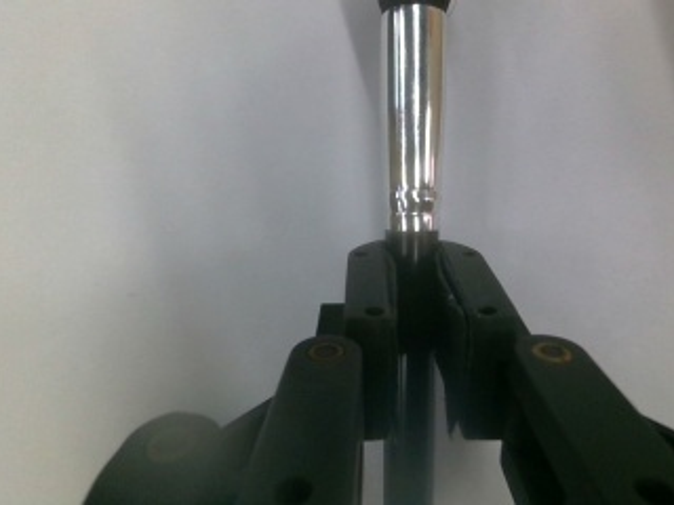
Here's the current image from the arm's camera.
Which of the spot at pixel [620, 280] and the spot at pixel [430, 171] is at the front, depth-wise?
the spot at pixel [430, 171]
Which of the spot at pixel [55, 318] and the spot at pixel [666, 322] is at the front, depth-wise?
the spot at pixel [666, 322]
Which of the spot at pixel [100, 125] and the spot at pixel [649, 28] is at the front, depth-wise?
the spot at pixel [649, 28]
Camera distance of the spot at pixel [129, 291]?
136 mm
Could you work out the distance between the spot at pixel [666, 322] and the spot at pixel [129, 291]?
150 mm
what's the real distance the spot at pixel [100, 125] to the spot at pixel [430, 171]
100 mm
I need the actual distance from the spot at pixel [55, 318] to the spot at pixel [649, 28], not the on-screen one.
185 mm
